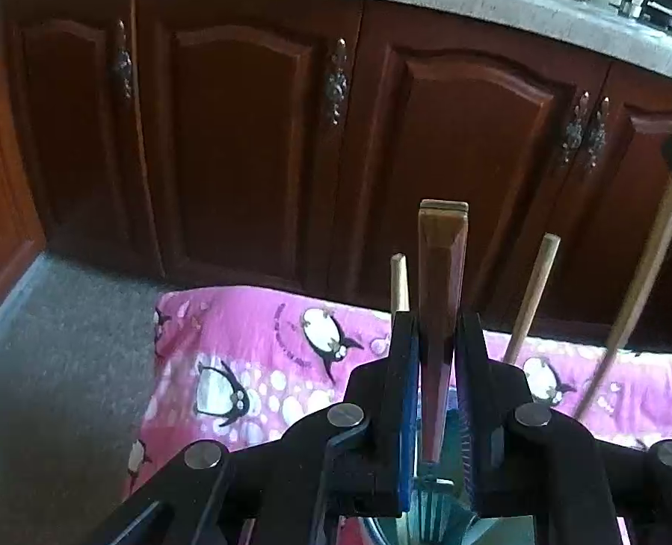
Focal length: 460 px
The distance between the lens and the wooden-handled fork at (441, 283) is 4 inches.
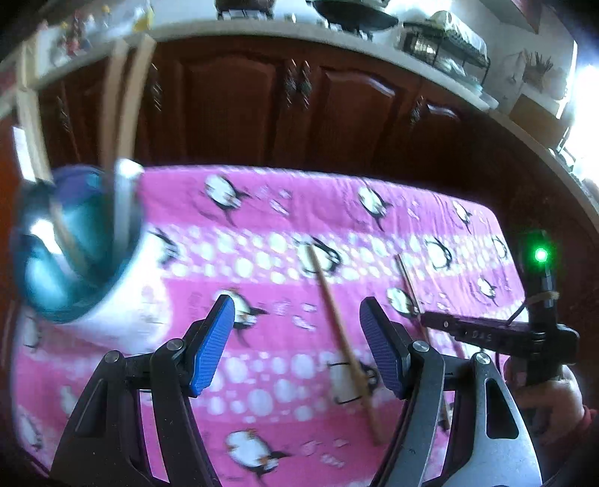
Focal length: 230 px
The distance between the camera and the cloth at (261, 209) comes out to 11 inches.
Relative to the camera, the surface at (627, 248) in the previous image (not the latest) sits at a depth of 31 inches.
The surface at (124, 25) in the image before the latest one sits 26 inches from the camera.
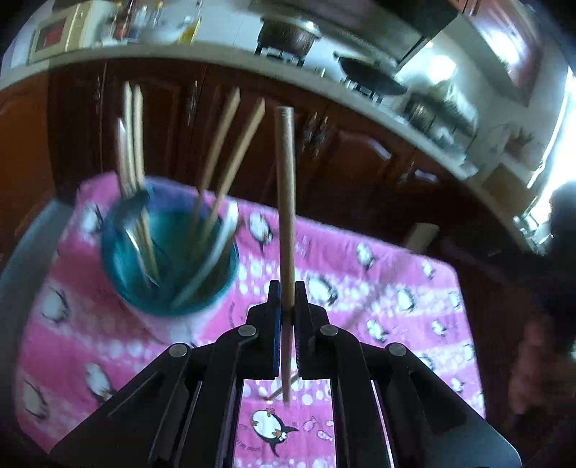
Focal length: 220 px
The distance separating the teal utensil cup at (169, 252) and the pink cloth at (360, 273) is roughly 12 inches.
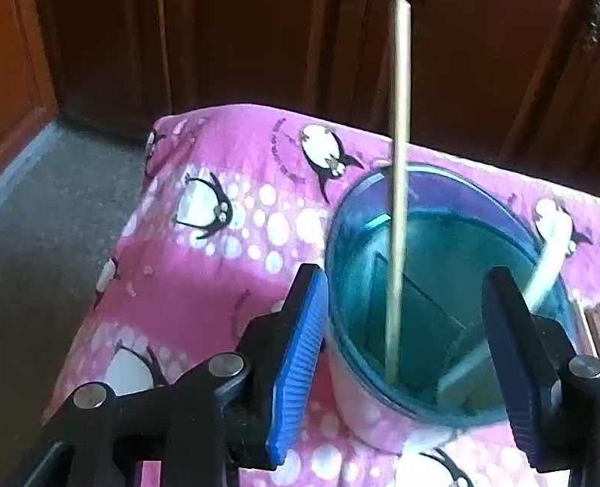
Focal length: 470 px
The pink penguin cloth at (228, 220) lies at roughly 14 inches from the camera.
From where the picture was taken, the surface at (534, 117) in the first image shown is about 26 inches away.
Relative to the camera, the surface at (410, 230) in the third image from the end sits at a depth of 12 inches.
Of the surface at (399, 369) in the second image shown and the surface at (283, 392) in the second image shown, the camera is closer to the surface at (399, 369) in the second image shown.
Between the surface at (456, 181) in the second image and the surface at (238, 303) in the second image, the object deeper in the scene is the surface at (456, 181) in the second image.
